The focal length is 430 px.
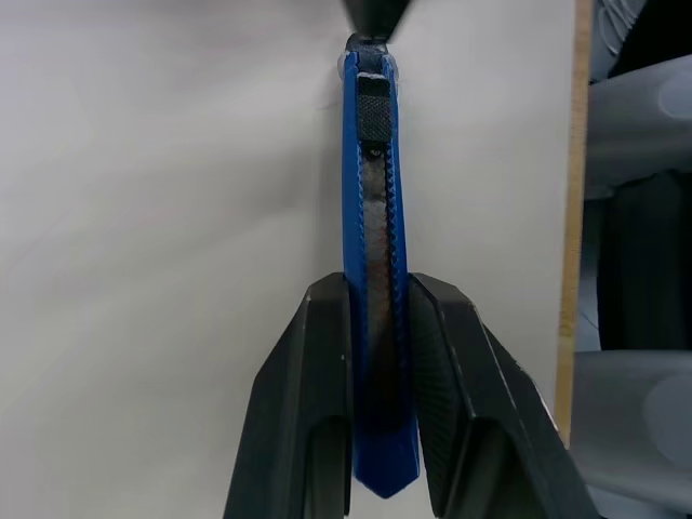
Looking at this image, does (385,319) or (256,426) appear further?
(385,319)

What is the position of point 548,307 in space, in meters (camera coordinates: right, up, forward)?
(0.061, -0.014, 0.128)

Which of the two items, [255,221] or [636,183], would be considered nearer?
[255,221]

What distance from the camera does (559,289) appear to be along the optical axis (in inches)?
5.10

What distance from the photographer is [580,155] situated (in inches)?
5.62

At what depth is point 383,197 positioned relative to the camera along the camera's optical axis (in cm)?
9.9

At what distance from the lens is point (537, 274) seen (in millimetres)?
131

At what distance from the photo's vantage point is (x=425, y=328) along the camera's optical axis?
7.8cm

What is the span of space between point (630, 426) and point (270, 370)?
0.32 m

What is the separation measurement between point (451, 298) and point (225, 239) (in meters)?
0.06

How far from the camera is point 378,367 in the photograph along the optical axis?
0.275 ft

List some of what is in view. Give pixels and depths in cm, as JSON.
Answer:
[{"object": "cutter", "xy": [373, 217], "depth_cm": 9.6}]

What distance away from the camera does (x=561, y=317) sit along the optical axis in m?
0.13

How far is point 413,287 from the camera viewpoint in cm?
8.9

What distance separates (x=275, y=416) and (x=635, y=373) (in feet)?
1.09

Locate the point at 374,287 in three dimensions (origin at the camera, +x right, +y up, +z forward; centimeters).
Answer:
(0.6, -0.5, 8.9)

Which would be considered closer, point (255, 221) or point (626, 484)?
point (255, 221)
